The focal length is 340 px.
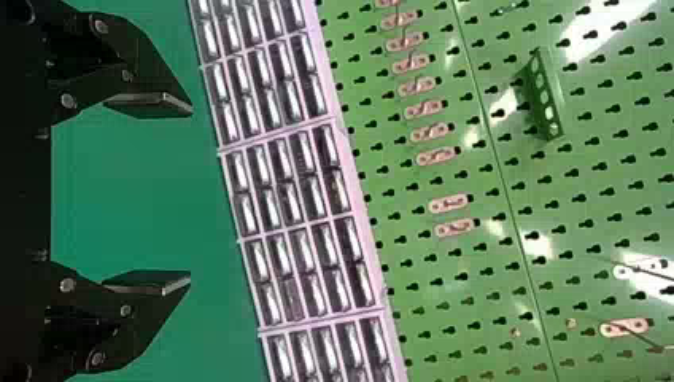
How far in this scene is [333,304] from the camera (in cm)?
57.8

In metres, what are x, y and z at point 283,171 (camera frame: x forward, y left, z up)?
(0.597, 0.095, 0.040)

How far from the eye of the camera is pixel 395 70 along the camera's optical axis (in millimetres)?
714

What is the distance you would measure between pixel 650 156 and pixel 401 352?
598 mm

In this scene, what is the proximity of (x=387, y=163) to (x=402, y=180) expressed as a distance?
0.160 ft

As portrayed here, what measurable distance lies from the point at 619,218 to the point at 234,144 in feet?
2.376

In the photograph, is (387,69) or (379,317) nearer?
(379,317)

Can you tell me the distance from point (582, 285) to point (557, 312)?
69 millimetres

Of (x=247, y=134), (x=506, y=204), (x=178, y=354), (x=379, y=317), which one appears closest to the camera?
(x=178, y=354)

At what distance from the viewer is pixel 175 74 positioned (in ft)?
1.825

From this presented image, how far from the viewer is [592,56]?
0.644m

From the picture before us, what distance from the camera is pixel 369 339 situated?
0.565m

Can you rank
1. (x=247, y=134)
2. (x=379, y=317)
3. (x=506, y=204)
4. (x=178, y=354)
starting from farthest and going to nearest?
(x=506, y=204) → (x=247, y=134) → (x=379, y=317) → (x=178, y=354)

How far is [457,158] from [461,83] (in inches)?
5.96

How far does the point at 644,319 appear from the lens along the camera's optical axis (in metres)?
0.620

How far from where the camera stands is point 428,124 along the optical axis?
2.295 feet

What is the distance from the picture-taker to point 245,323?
0.566 meters

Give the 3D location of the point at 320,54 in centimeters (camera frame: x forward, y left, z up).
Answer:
(64.4, 3.4, 26.2)

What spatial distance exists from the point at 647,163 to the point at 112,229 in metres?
0.857

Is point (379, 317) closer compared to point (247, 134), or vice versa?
point (379, 317)

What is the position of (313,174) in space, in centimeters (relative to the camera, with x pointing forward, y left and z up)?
(58.2, 4.2, 3.4)

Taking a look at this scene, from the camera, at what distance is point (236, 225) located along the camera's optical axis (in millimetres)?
608

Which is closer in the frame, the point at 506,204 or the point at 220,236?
the point at 220,236
